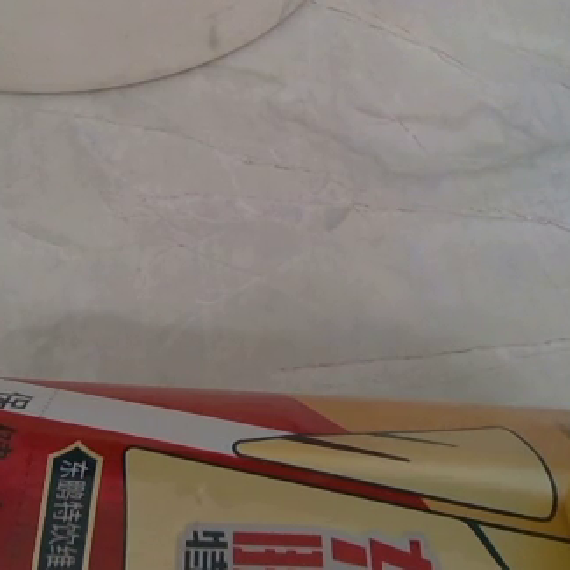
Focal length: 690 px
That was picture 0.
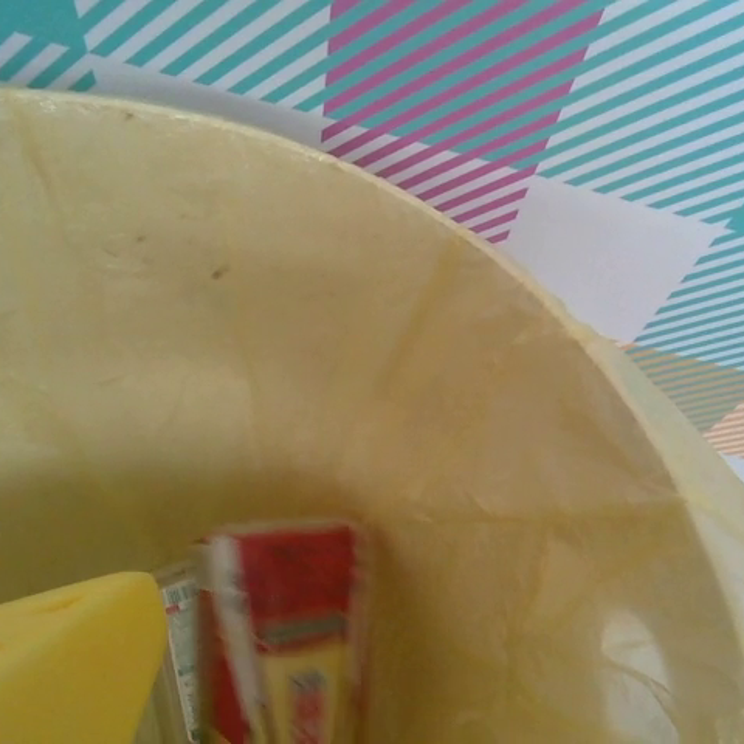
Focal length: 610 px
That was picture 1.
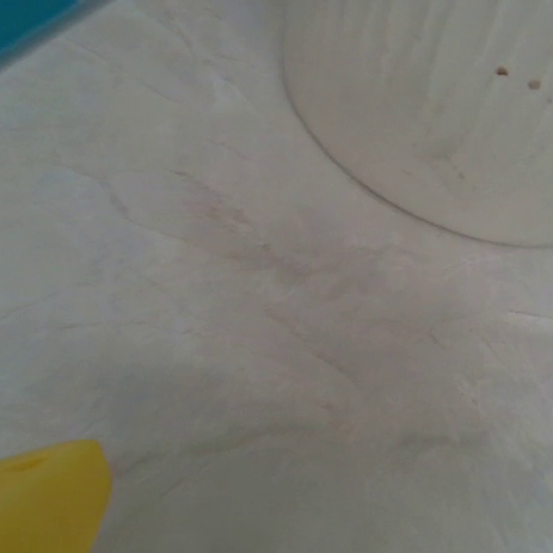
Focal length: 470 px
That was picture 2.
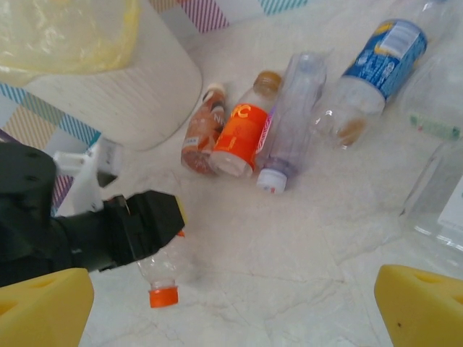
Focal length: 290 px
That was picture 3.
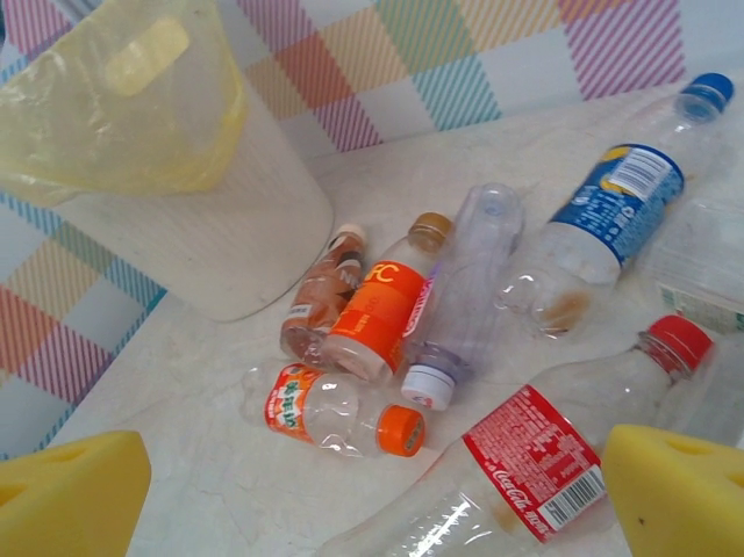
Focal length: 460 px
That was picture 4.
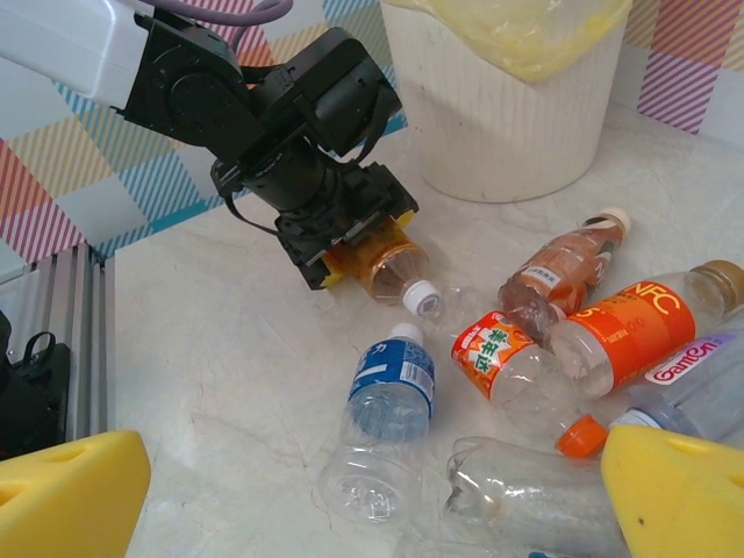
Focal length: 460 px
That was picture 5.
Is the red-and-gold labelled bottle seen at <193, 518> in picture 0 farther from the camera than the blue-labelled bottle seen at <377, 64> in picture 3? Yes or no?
No
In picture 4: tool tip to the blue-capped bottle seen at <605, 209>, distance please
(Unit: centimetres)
About 25.2 centimeters
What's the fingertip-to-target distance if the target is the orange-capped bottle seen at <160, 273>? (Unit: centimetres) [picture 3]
About 24.1 centimeters
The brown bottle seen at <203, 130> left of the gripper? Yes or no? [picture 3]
Yes
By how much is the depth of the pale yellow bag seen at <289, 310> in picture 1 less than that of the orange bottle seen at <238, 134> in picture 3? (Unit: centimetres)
14.8 centimeters
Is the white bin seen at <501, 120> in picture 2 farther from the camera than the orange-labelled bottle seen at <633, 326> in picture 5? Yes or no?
No
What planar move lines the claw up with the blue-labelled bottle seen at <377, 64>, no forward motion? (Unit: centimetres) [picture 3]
14.7 centimeters to the right; 4.7 centimeters up
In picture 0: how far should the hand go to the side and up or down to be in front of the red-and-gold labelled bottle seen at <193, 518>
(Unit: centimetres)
0.4 centimeters to the left; 0.5 centimeters down
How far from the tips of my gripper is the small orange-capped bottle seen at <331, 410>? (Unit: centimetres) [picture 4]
About 21.8 centimeters
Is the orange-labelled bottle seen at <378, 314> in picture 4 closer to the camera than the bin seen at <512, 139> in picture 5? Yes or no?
Yes
